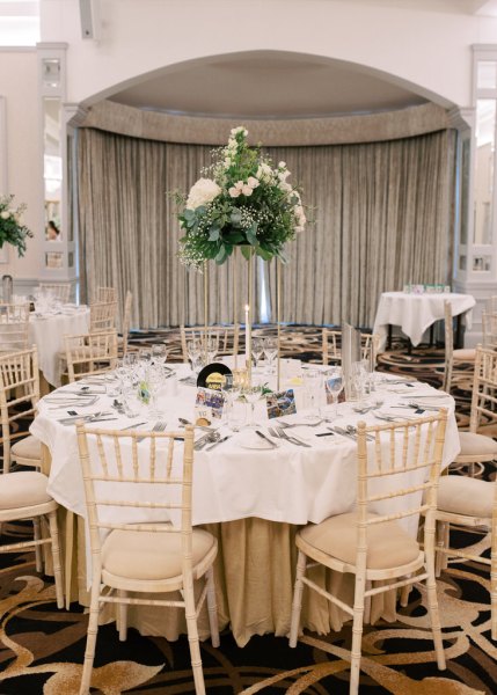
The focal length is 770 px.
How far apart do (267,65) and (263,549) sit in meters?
9.74

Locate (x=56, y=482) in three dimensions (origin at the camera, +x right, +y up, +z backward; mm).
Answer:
(-787, -552, -3145)

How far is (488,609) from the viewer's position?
11.1 ft

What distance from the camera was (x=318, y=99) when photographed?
12391 millimetres

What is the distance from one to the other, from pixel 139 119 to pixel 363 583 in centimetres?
1053

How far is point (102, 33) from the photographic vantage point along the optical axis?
371 inches

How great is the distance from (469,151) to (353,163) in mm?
2920

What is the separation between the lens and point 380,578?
2.70m

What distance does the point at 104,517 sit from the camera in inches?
119

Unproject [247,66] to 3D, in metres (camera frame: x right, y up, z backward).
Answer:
(-0.02, 4.17, -11.40)

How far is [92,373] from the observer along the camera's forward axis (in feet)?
15.5

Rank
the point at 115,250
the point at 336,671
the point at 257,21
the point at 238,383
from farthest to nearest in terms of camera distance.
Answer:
the point at 115,250 → the point at 257,21 → the point at 238,383 → the point at 336,671

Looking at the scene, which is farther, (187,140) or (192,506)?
(187,140)

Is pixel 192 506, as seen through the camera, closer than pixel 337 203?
Yes

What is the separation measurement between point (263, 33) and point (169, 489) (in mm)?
7771

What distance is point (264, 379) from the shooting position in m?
4.13

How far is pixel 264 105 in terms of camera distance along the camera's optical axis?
12656 mm

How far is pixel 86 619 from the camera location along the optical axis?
10.7 ft

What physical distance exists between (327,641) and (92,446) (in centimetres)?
122

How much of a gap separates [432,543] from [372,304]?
1008cm

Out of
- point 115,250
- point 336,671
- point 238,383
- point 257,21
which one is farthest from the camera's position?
point 115,250

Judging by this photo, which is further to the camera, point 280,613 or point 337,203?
point 337,203

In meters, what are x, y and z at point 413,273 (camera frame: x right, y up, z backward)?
(2.59, 1.16, -12.10)
